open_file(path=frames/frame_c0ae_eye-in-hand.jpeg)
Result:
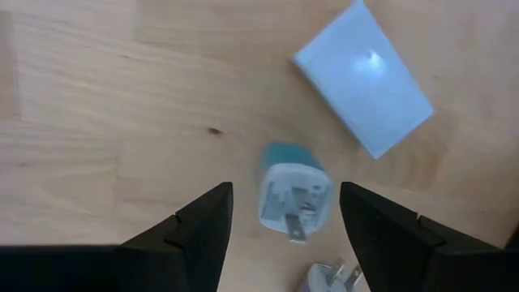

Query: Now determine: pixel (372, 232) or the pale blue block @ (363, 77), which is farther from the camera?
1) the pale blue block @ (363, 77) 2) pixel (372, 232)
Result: 1
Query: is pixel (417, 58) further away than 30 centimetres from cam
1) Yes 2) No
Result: 2
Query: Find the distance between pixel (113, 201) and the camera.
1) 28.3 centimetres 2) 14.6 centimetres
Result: 2
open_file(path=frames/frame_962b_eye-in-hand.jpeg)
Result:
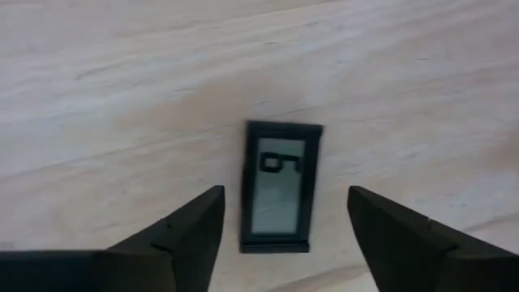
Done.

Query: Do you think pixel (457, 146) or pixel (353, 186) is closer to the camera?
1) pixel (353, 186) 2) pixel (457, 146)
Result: 1
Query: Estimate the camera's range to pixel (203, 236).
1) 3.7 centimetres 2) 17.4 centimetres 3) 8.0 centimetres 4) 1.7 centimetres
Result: 3
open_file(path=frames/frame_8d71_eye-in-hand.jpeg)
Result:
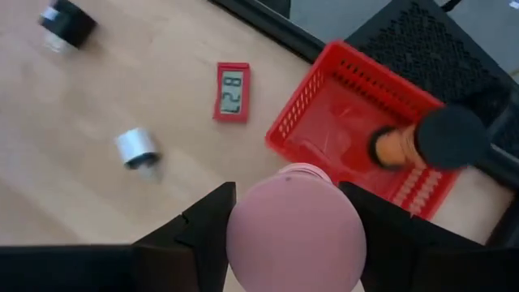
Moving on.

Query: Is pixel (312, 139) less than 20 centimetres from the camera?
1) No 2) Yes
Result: 1
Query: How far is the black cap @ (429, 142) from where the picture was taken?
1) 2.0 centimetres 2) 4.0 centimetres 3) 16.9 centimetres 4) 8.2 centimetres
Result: 3
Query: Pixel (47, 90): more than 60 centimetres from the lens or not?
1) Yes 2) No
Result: 2
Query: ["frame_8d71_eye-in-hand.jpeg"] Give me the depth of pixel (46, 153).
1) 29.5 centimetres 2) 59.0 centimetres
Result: 1
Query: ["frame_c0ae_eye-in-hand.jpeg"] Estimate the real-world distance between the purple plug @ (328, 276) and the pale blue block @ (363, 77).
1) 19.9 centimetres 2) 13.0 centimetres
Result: 2
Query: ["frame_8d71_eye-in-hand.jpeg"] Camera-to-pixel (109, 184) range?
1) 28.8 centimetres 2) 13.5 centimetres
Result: 1
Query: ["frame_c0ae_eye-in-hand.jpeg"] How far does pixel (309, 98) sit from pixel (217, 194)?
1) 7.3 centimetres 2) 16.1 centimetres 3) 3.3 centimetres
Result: 1
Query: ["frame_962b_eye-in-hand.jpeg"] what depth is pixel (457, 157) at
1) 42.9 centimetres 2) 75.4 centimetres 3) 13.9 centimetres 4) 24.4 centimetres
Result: 3
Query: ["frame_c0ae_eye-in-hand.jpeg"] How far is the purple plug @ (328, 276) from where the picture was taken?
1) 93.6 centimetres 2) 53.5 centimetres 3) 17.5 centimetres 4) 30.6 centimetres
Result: 3
